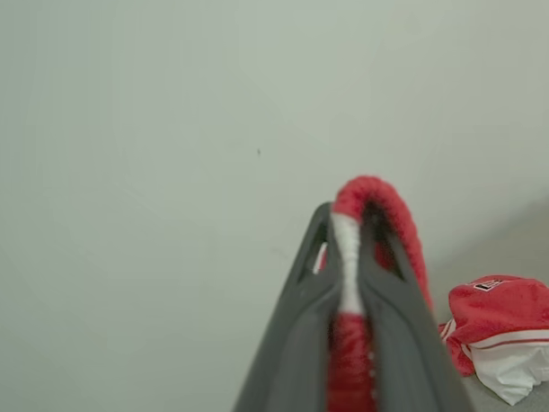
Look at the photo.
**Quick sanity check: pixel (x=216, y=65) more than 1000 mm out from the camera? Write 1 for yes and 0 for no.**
0

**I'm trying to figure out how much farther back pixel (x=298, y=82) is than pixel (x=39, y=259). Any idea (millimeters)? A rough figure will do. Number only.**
132

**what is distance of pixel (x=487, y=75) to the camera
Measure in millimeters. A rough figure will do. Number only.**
916

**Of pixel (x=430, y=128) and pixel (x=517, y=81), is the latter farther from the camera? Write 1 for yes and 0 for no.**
1

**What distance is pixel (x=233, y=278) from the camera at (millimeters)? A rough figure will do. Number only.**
668

